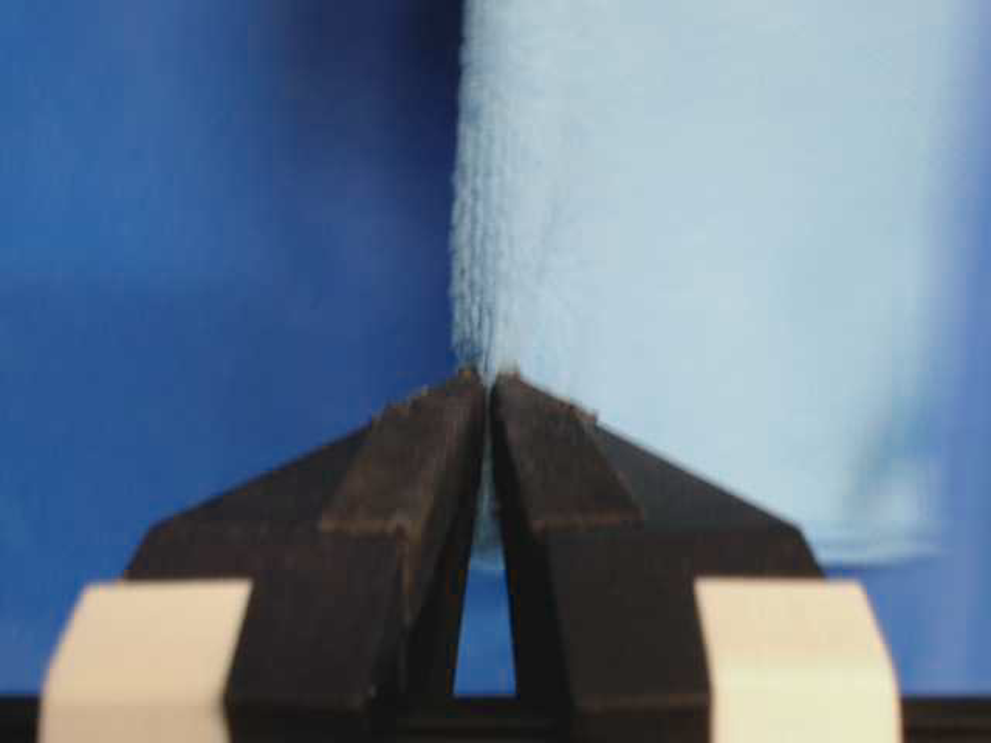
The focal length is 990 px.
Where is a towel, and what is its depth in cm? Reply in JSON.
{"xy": [703, 231], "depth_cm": 22.6}
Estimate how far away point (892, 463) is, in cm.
22.6
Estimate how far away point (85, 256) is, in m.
0.231
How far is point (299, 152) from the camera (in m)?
0.231
